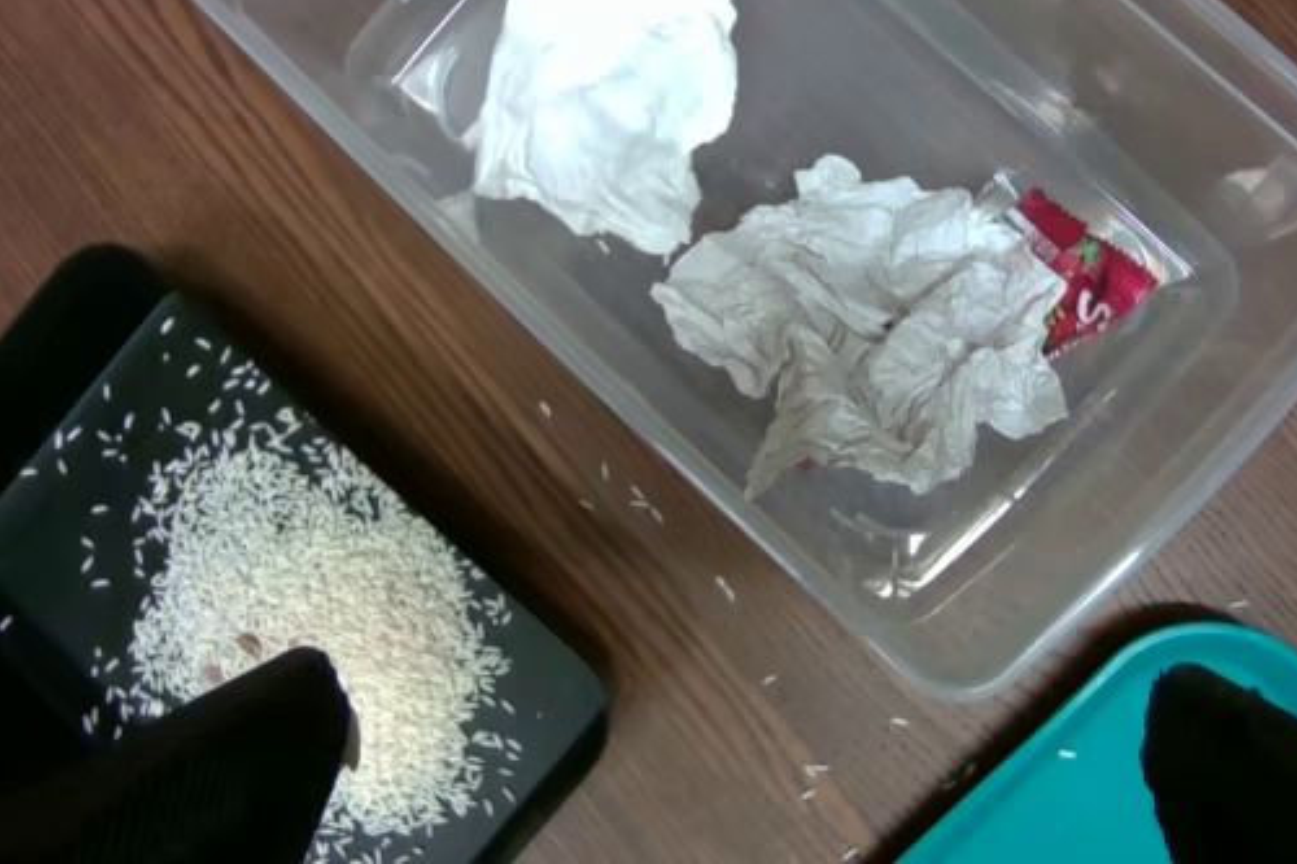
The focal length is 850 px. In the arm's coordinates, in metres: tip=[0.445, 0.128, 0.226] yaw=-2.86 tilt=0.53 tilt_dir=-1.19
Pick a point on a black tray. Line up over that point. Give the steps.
Black tray: pixel (84, 367)
Where the gripper would land: (770, 561)
Error right in the image ≈ -0.284 m
Error up in the image ≈ 0.062 m
Image right, in the arm's axes = (cos(yaw), sin(yaw)) = (cos(-2.86), sin(-2.86)) = (-0.961, -0.278)
Image up, in the arm's axes = (-sin(yaw), cos(yaw)) = (0.278, -0.961)
Move = error right * image right + error up * image up = -0.284 * (-0.961, -0.278) + 0.062 * (0.278, -0.961) = (0.290, 0.019) m
Goal = tip + move = (0.445, 0.128) + (0.290, 0.019) = (0.735, 0.147) m
Distance to move = sqrt(0.290^2 + 0.019^2) = 0.291 m
Lined up before the move (within 0.02 m)? 0.291 >= 0.02, so no
